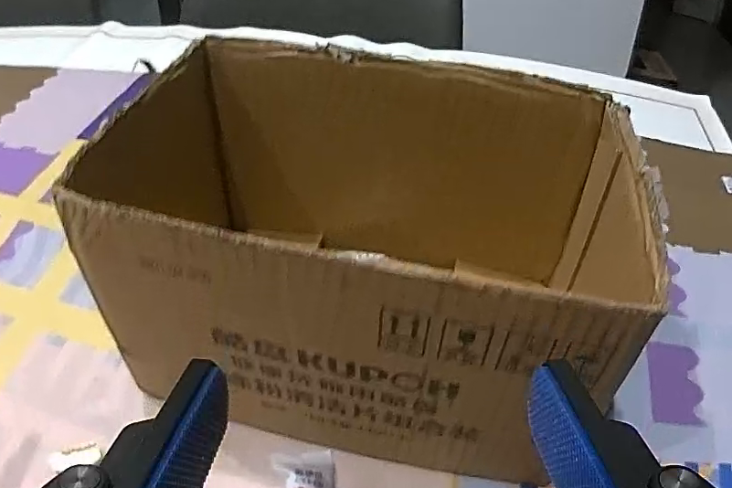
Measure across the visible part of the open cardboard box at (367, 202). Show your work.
True span ≈ 20.7 cm
Endpoints: (328, 447), (393, 47)
Span in pixels = √((393 - 328)² + (447 - 47)²) = 405 px
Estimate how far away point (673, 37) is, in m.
2.668
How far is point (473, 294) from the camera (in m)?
0.170
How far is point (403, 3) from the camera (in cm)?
66.0
